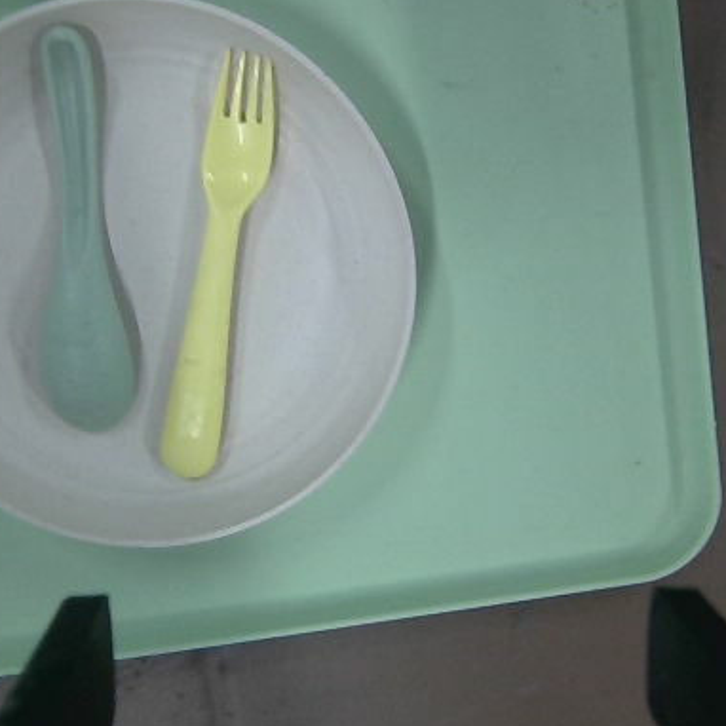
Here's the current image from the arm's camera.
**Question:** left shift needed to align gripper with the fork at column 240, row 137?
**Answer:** yep

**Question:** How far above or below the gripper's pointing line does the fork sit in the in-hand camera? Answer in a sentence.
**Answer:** Go 3.9 in up.

